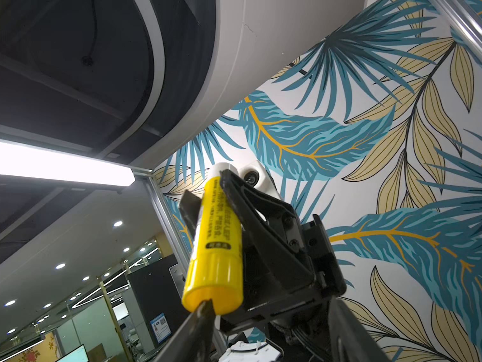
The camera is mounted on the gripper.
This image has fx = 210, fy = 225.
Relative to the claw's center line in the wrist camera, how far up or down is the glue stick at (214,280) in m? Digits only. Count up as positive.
0.019
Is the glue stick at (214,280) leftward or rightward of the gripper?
left
